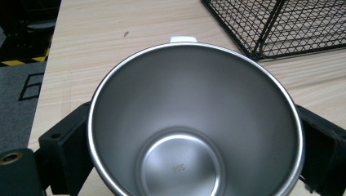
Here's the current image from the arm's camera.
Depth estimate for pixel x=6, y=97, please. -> It's about 37 inches away.
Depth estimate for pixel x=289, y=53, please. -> It's about 11 inches away.
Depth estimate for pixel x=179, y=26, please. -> It's about 13 inches away.
